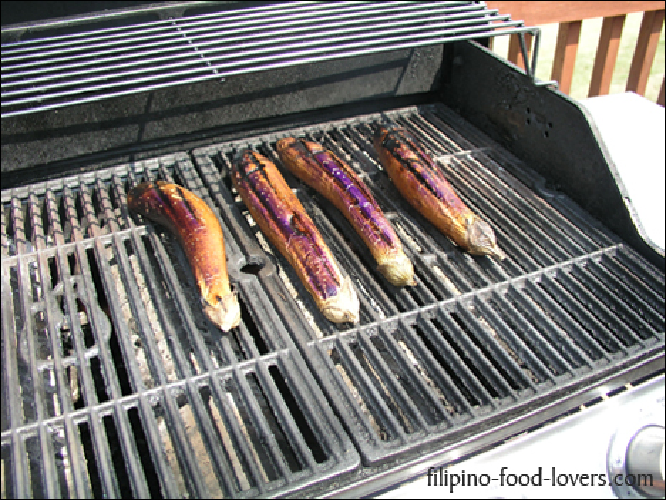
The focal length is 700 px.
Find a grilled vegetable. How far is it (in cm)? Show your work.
Pixel: (293, 235)
Opposite edges: (239, 155), (353, 322)
Size in pixels = sqrt((353 - 239)^2 + (322 - 155)^2) = 202 px
Physical size: about 20.8 cm
Distance from the camera = focal length * physical size / size in pixels = 700 * 20.8 / 202 = 72.1 cm
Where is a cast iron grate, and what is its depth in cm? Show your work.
Pixel: (458, 294)
Opposite edges: (211, 191), (659, 345)
Size in pixels = sqrt((659 - 211)^2 + (345 - 191)^2) = 474 px
Physical size: about 46.0 cm
Distance from the camera = focal length * physical size / size in pixels = 700 * 46.0 / 474 = 67.9 cm
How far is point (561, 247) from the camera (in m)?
0.745
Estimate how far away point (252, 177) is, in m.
0.781
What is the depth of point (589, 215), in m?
0.787
